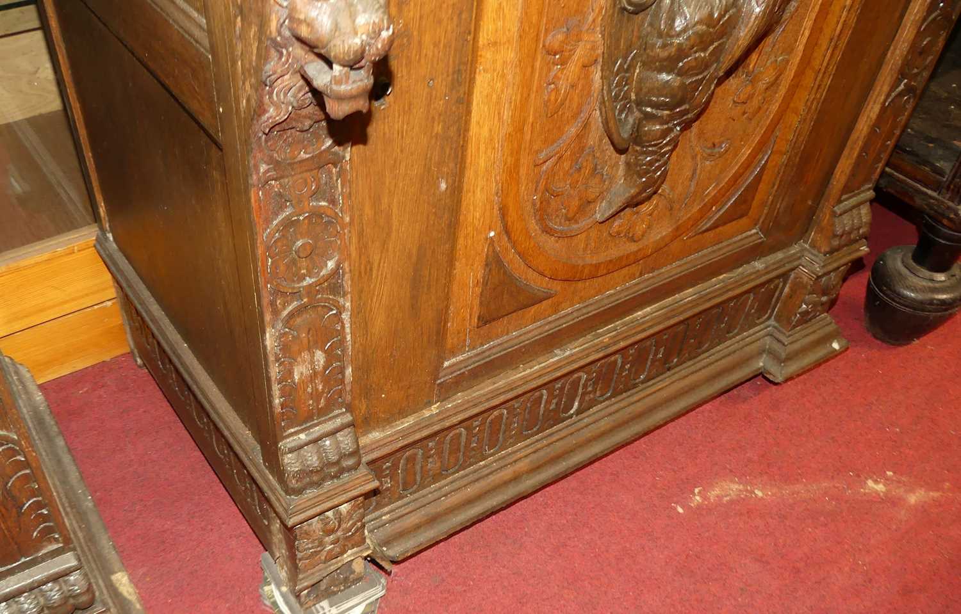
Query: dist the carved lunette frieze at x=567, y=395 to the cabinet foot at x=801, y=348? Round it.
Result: Straight line: 0.4 m.
